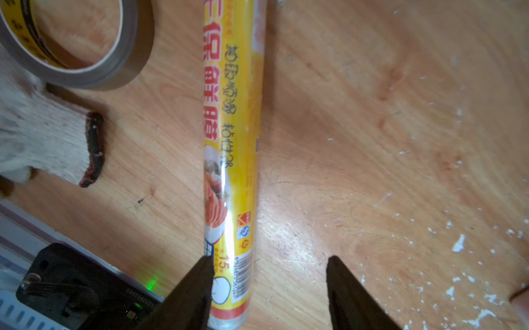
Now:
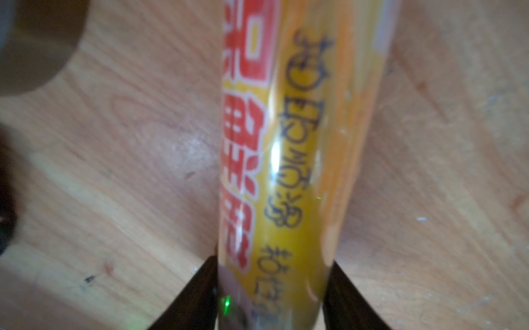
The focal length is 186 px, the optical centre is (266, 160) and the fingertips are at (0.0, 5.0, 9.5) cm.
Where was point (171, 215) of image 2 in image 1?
[189, 150]
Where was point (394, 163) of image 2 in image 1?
[306, 106]
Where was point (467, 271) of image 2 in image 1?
[369, 173]
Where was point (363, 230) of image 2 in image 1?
[299, 149]
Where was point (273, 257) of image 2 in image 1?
[227, 128]
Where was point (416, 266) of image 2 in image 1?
[336, 173]
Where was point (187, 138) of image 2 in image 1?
[196, 102]
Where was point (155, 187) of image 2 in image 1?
[180, 133]
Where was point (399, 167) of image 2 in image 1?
[309, 109]
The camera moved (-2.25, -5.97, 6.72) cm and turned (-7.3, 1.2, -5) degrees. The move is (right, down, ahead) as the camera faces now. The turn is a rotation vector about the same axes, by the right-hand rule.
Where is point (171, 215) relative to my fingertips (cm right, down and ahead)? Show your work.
Match in image 1: (189, 150)
Lens distortion: small
With the camera's turn undone = (189, 150) rotated by (7.3, -1.2, 5) degrees = (185, 119)
Disparity in y = 119 - 215 = -96 px
Pixels from centre = 119 - 160 = -41 px
Depth = (focal length · move down - pixels from centre · move ahead) / disparity = (186 · (-5.97) - (-41) · 6.72) / (-96) = (-1110.42 - (-275.52)) / (-96) = -834.9 / (-96) = 8.7 cm
Right of the camera = (x - centre x) · depth / focal length = (171 - 266) · 8.7 / 186 = -4.4 cm
Down from the camera = (y - centre y) · depth / focal length = (215 - 160) · 8.7 / 186 = 2.6 cm
From the fingertips = (right, down, depth) - fingertips = (-4.4, 2.6, 8.7) - (0.0, 5.0, 9.5) = (-4.4, -2.4, -0.8) cm
Between the fingers? no
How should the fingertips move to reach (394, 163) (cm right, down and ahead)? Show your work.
Match in image 1: (306, 106)
Lens distortion: small
With the camera's turn undone = (306, 106) rotated by (7.3, -1.2, 5) degrees = (309, 83)
Disparity in x = 309 - 394 = -85 px
Pixels from centre = 309 - 266 = 43 px
Depth = (focal length · move right - pixels from centre · move ahead) / disparity = (186 · (-2.25) - 43 · 6.72) / (-85) = (-418.5 - 288.96) / (-85) = -707.46 / (-85) = 8.3 cm
Right of the camera = (x - centre x) · depth / focal length = (394 - 266) · 8.3 / 186 = 5.7 cm
Down from the camera = (y - centre y) · depth / focal length = (163 - 160) · 8.3 / 186 = 0.1 cm
From the fingertips = (right, down, depth) - fingertips = (5.7, 0.1, 8.3) - (0.0, 5.0, 9.5) = (5.7, -4.9, -1.2) cm
Between the fingers? no
